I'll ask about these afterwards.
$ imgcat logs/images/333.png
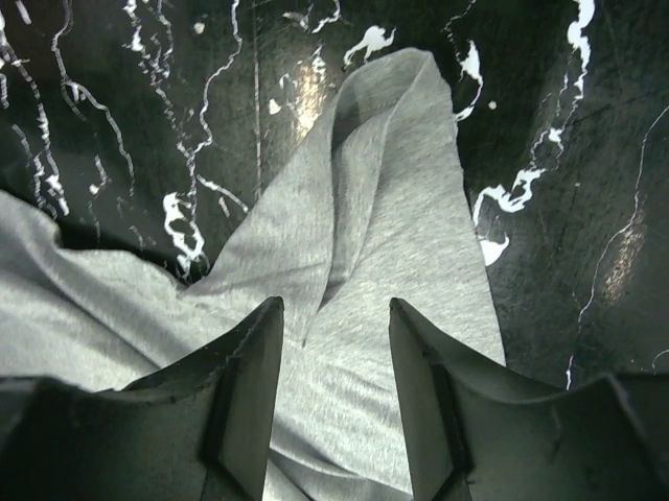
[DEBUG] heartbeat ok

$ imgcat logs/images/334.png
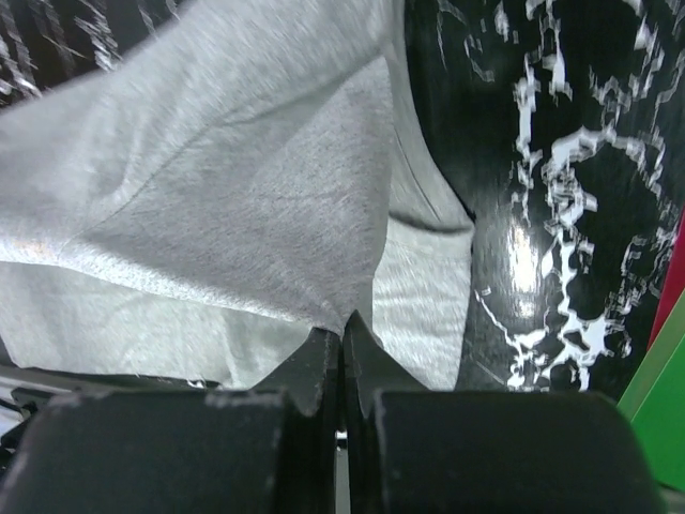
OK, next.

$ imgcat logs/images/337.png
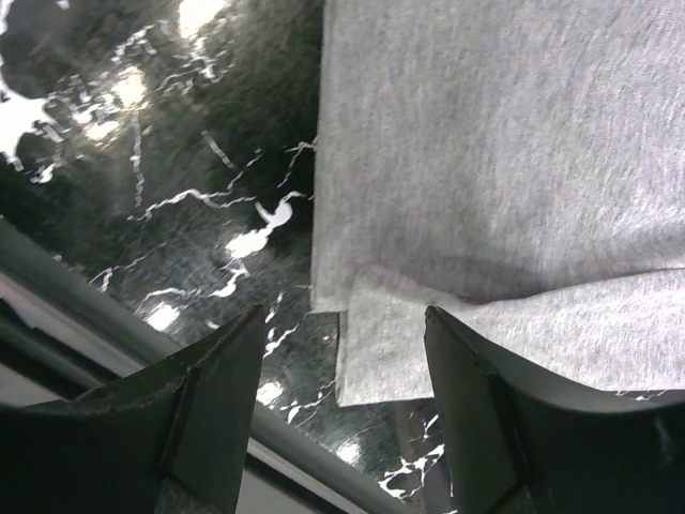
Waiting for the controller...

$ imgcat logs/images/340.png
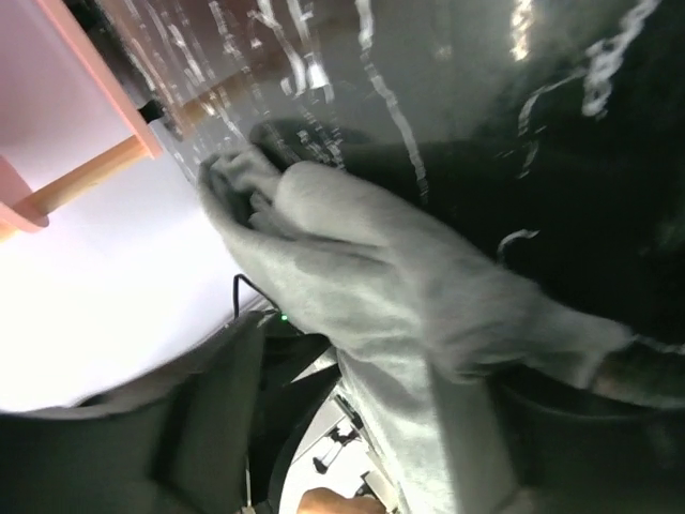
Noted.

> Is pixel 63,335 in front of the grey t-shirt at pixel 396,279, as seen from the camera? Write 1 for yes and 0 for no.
0
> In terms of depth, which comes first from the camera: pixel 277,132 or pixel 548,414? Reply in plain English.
Out of pixel 277,132 and pixel 548,414, closest to the camera is pixel 548,414.
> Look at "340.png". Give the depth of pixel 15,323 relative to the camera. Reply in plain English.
Relative to the camera, pixel 15,323 sits at a depth of 26.7 inches.
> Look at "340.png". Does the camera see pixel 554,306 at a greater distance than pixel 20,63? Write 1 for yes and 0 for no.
0
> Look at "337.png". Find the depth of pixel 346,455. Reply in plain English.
Pixel 346,455 has a depth from the camera of 9.2 inches.
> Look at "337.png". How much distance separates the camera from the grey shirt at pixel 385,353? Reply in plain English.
The grey shirt at pixel 385,353 appears at a camera distance of 7.2 inches.
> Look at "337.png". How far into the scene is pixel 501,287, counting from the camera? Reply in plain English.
Looking through the camera, pixel 501,287 is about 7.2 inches away.
